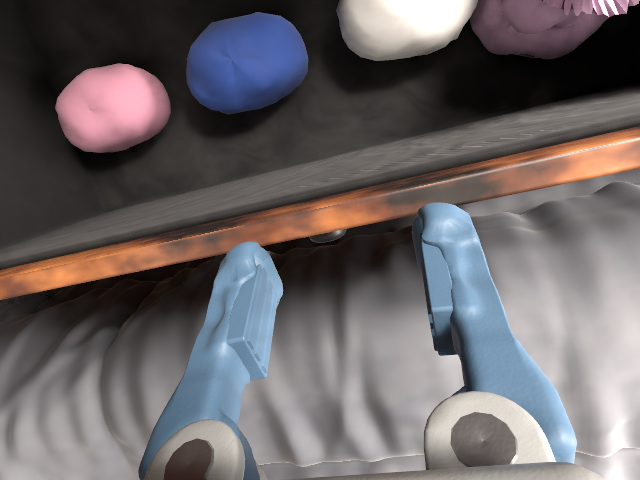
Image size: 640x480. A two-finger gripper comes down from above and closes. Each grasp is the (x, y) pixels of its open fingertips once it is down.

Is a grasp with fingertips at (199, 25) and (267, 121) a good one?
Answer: Yes

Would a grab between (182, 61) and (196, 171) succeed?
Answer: No

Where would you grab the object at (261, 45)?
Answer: [[234, 2], [260, 124]]

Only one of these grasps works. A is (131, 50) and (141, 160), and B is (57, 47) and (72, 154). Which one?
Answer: A

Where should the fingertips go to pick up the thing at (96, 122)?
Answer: [[89, 59], [139, 156]]

